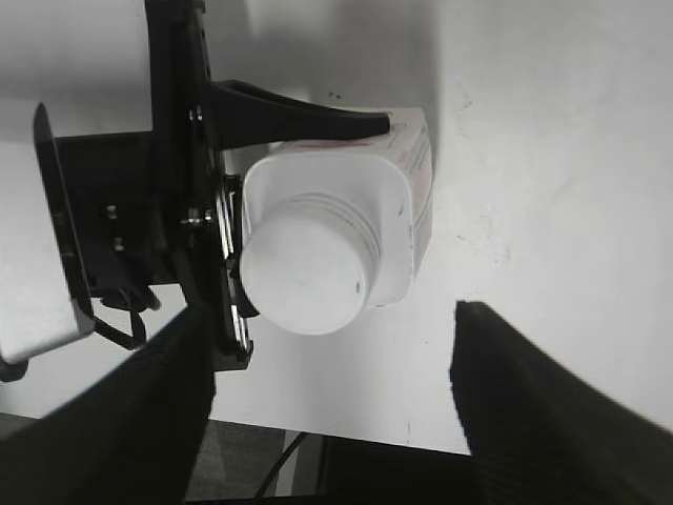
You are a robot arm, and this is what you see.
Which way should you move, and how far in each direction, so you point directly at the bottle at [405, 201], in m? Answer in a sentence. To aim the arm at the bottle at [405, 201], jog it 0.024 meters right and 0.014 meters up.
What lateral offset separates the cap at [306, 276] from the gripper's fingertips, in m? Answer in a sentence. The lateral shift required before the jaws line up with the cap at [306, 276] is 0.007 meters left.
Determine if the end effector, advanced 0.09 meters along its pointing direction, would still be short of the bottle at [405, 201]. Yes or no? No.
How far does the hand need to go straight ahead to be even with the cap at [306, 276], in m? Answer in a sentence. In the pointing direction, the distance still to close between the jaws and the cap at [306, 276] is 0.032 meters.
